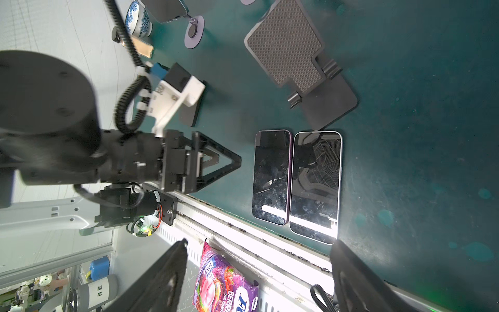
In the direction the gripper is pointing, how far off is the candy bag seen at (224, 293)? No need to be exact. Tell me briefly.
113 millimetres from the fingertips.
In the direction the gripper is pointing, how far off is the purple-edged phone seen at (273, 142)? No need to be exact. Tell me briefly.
221 millimetres from the fingertips.
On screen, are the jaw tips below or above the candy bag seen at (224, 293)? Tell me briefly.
The jaw tips appear above the candy bag seen at (224, 293) in the picture.
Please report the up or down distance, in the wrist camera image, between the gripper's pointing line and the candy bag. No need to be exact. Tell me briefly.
Nudge it 270 millimetres down.
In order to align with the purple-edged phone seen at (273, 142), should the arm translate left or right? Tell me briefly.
From what I can see, right.
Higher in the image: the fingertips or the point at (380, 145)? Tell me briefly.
In the image, the point at (380, 145) appears higher than the fingertips.
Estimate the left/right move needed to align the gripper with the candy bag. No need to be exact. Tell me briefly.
60 millimetres left or so.
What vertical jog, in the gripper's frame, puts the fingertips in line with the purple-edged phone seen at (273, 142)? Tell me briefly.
You'd move 41 millimetres down.
